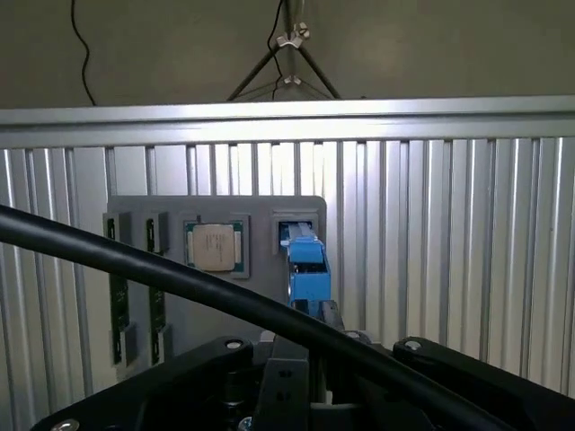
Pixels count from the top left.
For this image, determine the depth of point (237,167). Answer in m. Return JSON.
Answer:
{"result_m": 0.334}
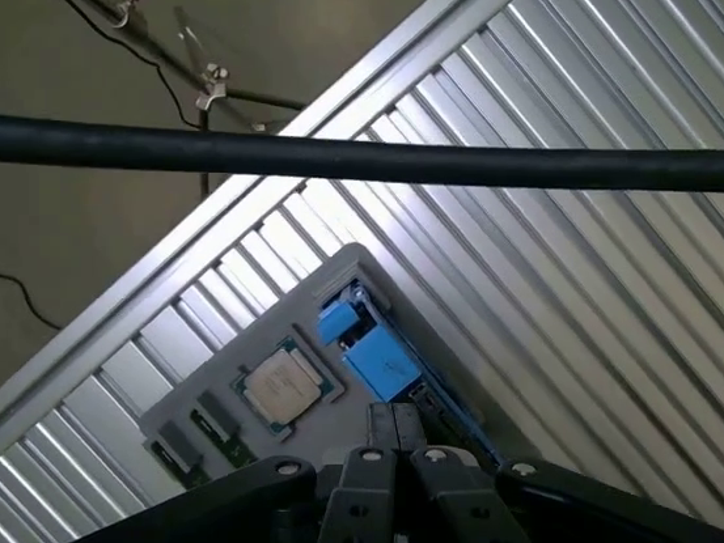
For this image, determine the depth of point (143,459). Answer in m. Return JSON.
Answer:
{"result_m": 0.369}
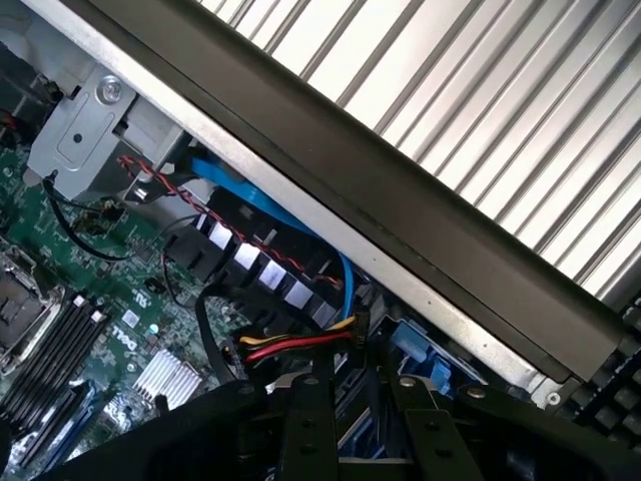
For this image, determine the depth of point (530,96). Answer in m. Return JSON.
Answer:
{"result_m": 0.324}
